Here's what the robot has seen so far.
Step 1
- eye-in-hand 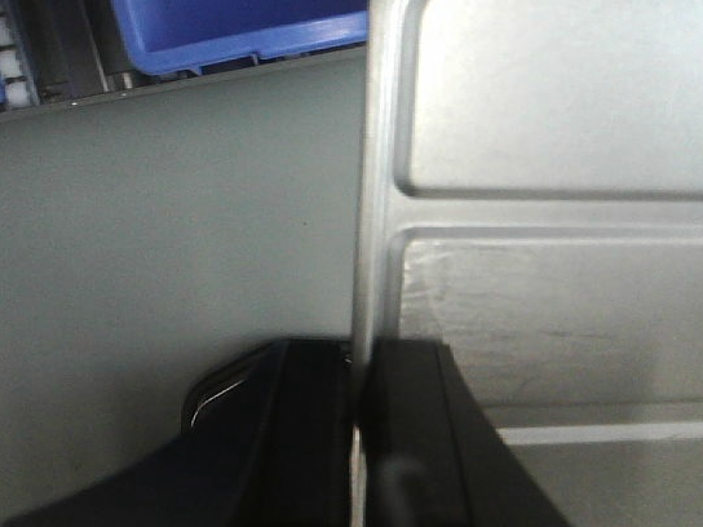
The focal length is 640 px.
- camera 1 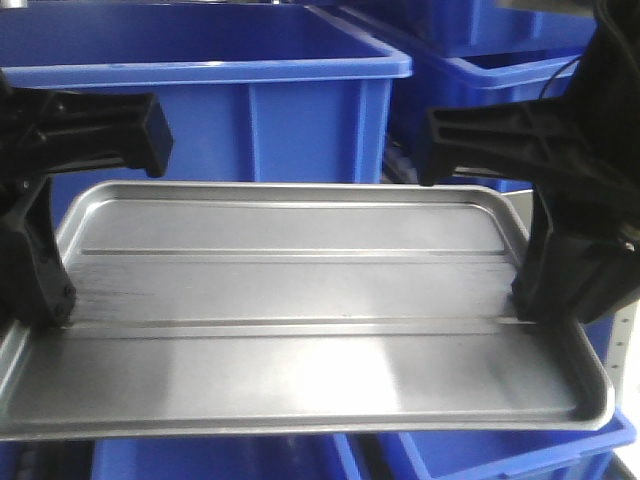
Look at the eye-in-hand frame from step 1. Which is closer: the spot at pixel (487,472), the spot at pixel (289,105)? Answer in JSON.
{"result": "spot at pixel (487,472)"}

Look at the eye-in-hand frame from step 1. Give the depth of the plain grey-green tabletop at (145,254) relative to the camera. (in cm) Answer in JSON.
{"result_cm": 93.5}

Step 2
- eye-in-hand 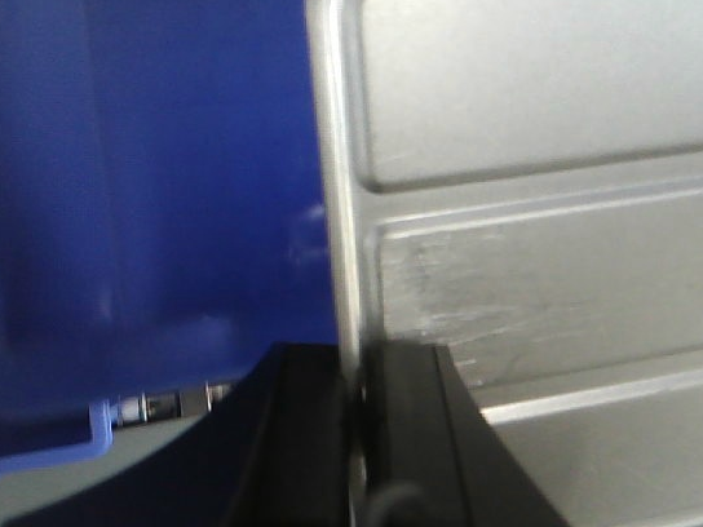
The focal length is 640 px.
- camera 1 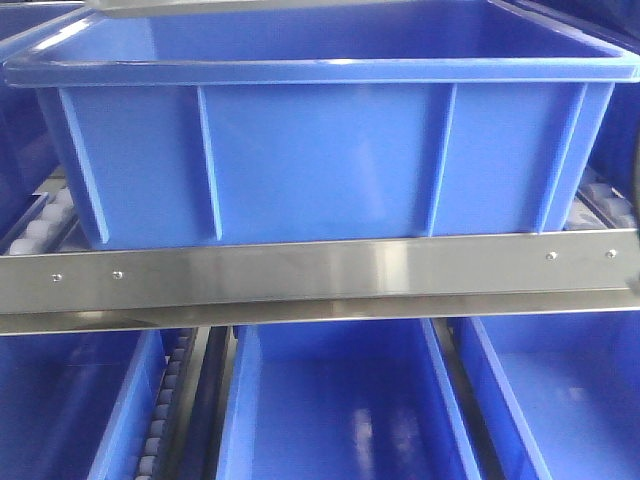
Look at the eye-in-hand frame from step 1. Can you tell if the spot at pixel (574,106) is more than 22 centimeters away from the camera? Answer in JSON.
{"result": false}

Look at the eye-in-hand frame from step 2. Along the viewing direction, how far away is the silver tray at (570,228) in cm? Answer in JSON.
{"result_cm": 13.1}

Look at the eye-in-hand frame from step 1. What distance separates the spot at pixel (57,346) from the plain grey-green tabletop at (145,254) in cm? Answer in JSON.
{"result_cm": 19.4}

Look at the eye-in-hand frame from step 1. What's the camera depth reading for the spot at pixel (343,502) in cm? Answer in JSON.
{"result_cm": 7.6}

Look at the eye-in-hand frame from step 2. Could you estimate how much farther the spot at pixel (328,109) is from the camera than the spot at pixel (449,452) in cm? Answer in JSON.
{"result_cm": 3.1}

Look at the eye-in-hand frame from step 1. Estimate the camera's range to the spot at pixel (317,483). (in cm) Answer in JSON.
{"result_cm": 7.8}

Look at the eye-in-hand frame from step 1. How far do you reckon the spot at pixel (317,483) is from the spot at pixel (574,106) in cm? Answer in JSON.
{"result_cm": 8.1}

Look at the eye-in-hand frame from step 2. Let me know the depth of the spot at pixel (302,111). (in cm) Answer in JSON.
{"result_cm": 26.8}

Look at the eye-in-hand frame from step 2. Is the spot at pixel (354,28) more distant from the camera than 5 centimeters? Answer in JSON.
{"result": true}

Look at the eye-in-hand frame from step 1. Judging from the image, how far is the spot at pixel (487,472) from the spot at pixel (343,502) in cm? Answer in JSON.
{"result_cm": 1.8}

